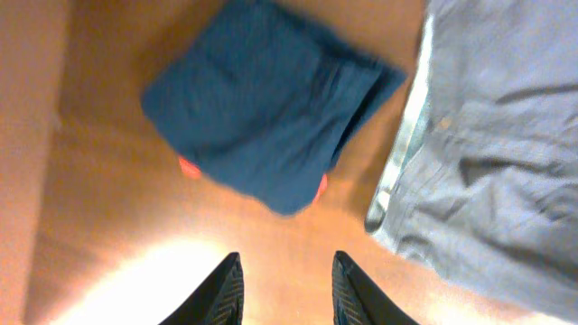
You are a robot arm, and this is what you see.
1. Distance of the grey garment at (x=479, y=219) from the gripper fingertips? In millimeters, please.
395 mm
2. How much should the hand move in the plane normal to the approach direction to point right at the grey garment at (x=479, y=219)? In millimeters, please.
256 mm to the right / 170 mm down
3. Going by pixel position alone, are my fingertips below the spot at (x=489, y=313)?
no
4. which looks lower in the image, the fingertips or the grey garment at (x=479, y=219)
the fingertips
